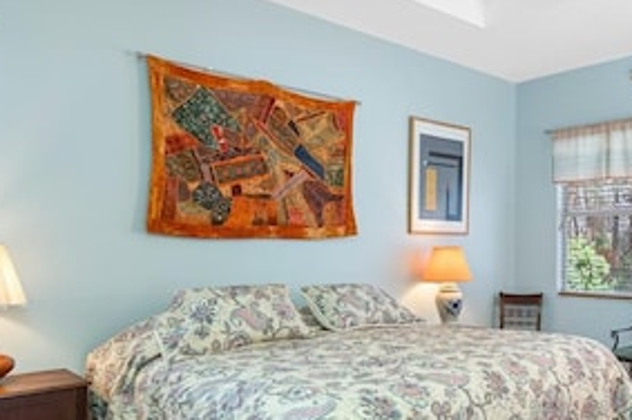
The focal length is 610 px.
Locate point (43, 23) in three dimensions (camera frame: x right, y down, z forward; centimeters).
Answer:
(-123, -86, 329)

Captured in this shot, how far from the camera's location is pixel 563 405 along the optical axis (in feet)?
8.05

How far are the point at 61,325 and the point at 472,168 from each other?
127 inches

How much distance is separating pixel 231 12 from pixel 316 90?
687 mm

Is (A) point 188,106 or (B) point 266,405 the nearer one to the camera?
(B) point 266,405

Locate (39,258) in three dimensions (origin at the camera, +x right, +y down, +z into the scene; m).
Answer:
(-1.25, 0.24, 3.18)

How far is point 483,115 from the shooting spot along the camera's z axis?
5.15 meters

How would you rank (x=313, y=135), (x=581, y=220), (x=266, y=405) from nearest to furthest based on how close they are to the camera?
1. (x=266, y=405)
2. (x=313, y=135)
3. (x=581, y=220)

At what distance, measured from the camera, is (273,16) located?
158 inches

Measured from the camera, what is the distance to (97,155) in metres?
3.38

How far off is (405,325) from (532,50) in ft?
7.81

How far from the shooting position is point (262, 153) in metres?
3.84

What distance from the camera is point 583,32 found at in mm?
4120

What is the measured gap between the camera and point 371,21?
421 cm

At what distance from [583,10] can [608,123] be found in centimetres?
116

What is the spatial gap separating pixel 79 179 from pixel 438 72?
109 inches

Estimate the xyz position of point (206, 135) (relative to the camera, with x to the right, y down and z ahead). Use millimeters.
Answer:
(-567, -404, 3665)

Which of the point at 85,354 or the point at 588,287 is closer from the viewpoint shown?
the point at 85,354

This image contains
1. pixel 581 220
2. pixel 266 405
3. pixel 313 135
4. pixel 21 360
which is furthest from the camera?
pixel 581 220

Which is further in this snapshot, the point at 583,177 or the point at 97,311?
the point at 583,177

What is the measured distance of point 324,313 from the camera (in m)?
3.63

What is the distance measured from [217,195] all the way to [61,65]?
3.16ft

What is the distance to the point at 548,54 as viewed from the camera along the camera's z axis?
4.64 metres
